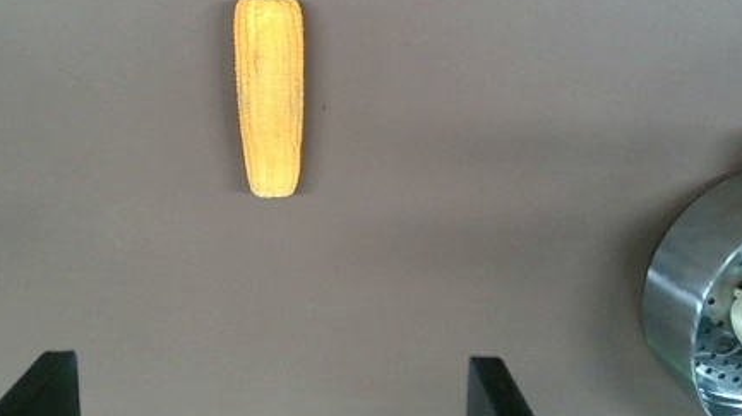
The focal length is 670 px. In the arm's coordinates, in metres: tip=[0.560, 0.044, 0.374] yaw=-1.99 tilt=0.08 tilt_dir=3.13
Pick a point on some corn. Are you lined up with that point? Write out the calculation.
Corn: at (268, 17)
Going straight down, the gripper lands at: (289, 127)
Gap right in the image ≈ -0.014 m
Gap up in the image ≈ 0.080 m
Image right, in the arm's axes = (cos(yaw), sin(yaw)) = (cos(-1.99), sin(-1.99)) = (-0.407, -0.913)
Image up, in the arm's axes = (-sin(yaw), cos(yaw)) = (0.913, -0.407)
Move = gap right × image right + gap up × image up = -0.014 × (-0.407, -0.913) + 0.080 × (0.913, -0.407) = (0.079, -0.020) m
Goal = tip + move = (0.560, 0.044) + (0.079, -0.020) = (0.639, 0.024) m
Length of the move = √(0.079² + (-0.020)²) = 0.081 m
Lined up (within 0.02 m)? 0.081 ≥ 0.02, so no
